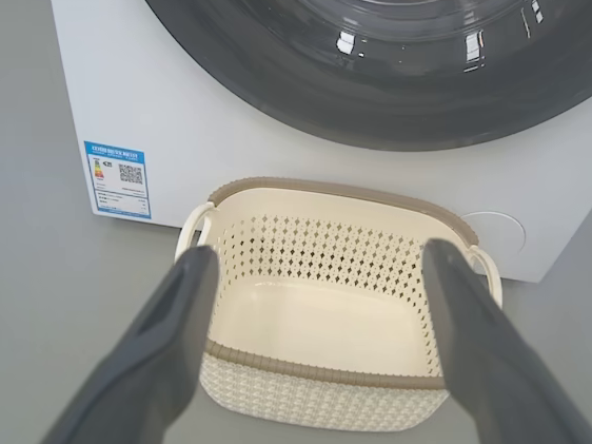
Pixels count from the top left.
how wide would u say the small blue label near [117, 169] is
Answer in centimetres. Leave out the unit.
6.3
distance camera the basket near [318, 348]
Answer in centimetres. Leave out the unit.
53.5
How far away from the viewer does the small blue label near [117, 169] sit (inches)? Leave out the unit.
21.6
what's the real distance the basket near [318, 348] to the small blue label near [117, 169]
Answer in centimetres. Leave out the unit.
28.5
